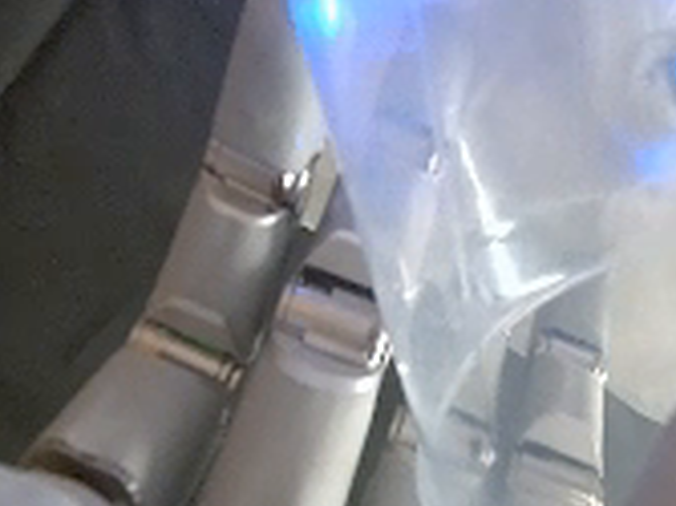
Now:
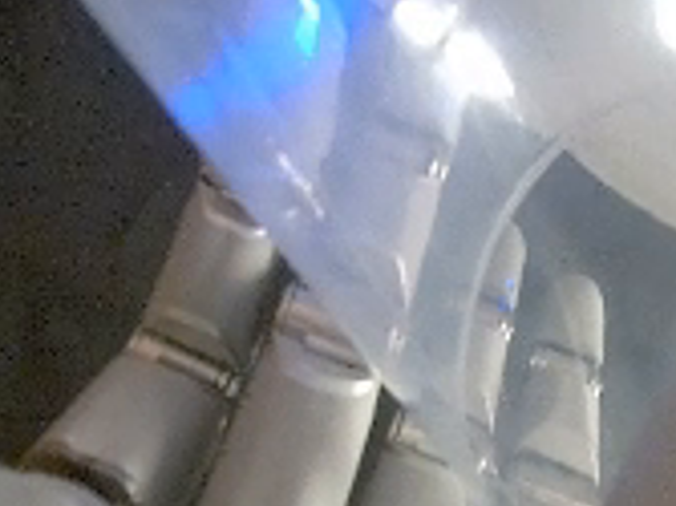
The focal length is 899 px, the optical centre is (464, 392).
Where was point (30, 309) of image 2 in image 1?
out of view
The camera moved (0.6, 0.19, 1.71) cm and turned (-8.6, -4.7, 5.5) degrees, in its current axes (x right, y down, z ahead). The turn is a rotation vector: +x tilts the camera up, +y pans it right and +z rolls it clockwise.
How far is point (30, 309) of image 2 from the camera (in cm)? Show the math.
In image 1: out of view, so can't triangulate
Estimated depth ~ 43.5 cm
